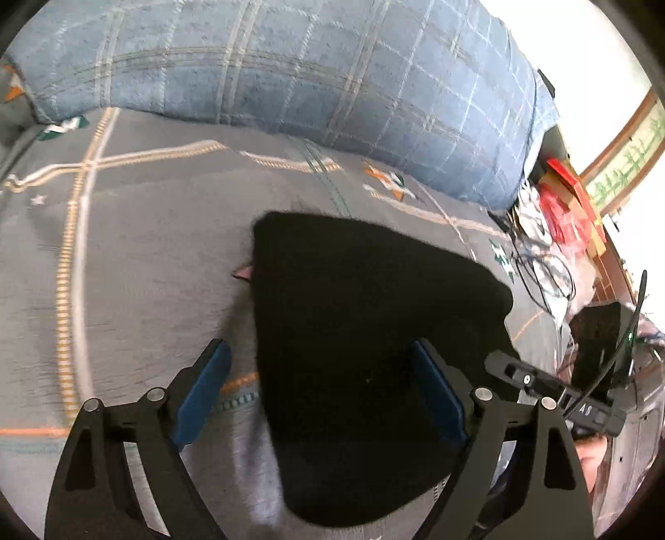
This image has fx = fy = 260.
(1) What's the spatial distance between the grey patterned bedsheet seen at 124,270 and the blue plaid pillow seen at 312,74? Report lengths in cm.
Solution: ~29.4 cm
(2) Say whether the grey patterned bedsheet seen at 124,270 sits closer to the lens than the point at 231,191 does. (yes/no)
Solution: yes
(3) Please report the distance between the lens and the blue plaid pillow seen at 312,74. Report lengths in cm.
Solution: ~24.8 cm
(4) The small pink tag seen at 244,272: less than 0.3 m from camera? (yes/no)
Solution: yes
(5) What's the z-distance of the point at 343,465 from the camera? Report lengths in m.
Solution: ~0.097 m
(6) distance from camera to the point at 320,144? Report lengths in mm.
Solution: ~343 mm
